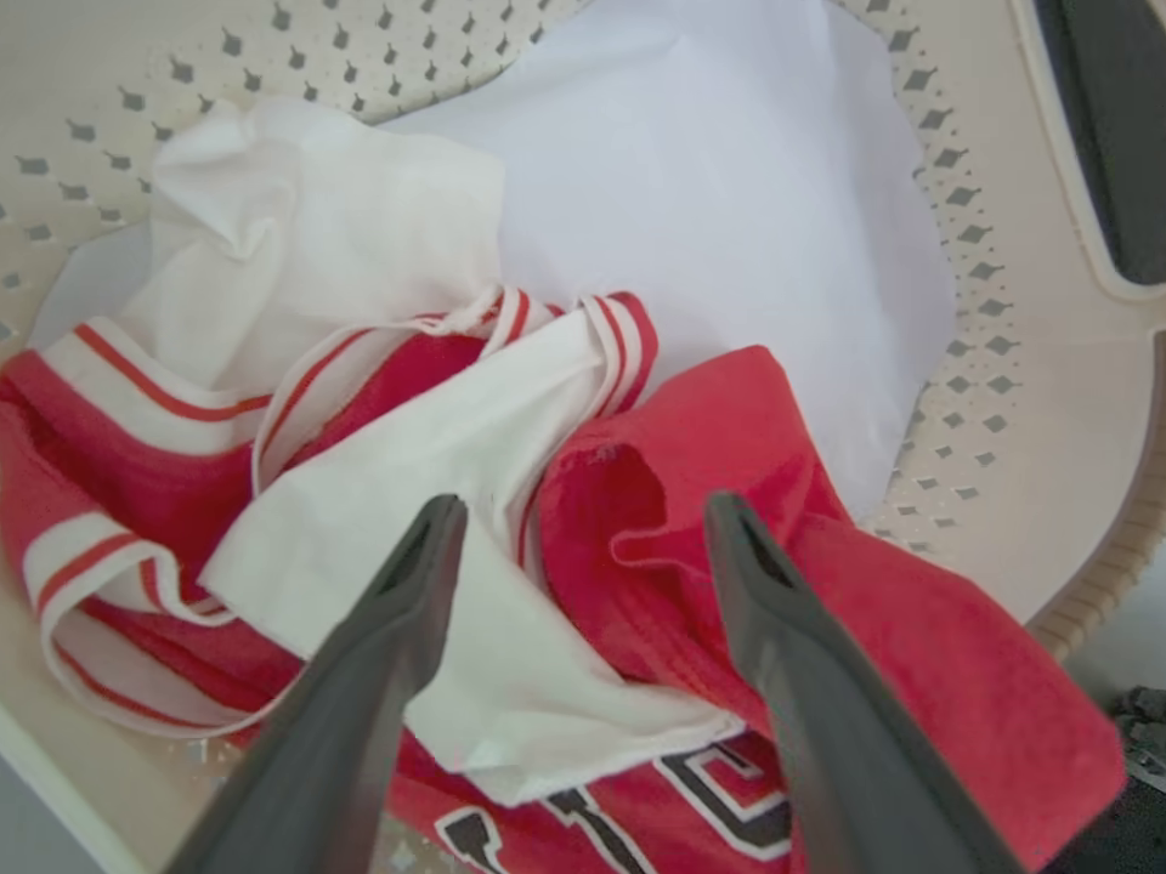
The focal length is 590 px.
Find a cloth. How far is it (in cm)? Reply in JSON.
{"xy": [697, 119], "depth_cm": 20.1}
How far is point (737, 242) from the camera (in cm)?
21.4
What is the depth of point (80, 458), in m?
0.149
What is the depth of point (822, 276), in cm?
21.9
